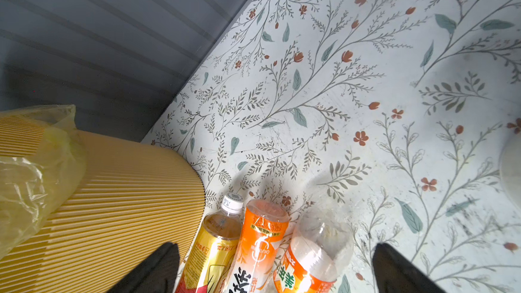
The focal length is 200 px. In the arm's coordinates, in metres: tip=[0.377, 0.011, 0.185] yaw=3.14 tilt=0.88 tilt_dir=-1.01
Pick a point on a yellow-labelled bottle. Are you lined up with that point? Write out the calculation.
Yellow-labelled bottle: pixel (212, 254)
Where the gripper would land if lowered straight down: (353, 216)
Gap right in the picture ≈ -0.171 m
Gap up in the picture ≈ -0.048 m
Picture right, in the arm's axes = (cos(yaw), sin(yaw)) = (cos(3.14), sin(3.14)) = (-1.000, 0.002)
Picture up, in the arm's axes = (-sin(yaw), cos(yaw)) = (-0.002, -1.000)
Move = gap right · picture right + gap up · picture up = -0.171 · (-1.000, 0.002) + (-0.048) · (-0.002, -1.000) = (0.171, 0.048) m
Target = tip + move = (0.377, 0.011) + (0.171, 0.048) = (0.548, 0.059) m
Distance to move = √(0.171² + 0.048²) = 0.178 m
Lined up (within 0.02 m)? 0.178 ≥ 0.02, so no
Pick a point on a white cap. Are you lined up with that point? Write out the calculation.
White cap: pixel (231, 204)
Where the gripper would land if lowered straight down: (353, 216)
Gap right in the picture ≈ -0.153 m
Gap up in the picture ≈ 0.012 m
Picture right, in the arm's axes = (cos(yaw), sin(yaw)) = (cos(3.14), sin(3.14)) = (-1.000, 0.002)
Picture up, in the arm's axes = (-sin(yaw), cos(yaw)) = (-0.002, -1.000)
Move = gap right · picture right + gap up · picture up = -0.153 · (-1.000, 0.002) + 0.012 · (-0.002, -1.000) = (0.153, -0.012) m
Target = tip + move = (0.377, 0.011) + (0.153, -0.012) = (0.530, -0.001) m
Distance to move = √(0.153² + (-0.012)²) = 0.153 m
Lined up (within 0.02 m)? 0.153 ≥ 0.02, so no
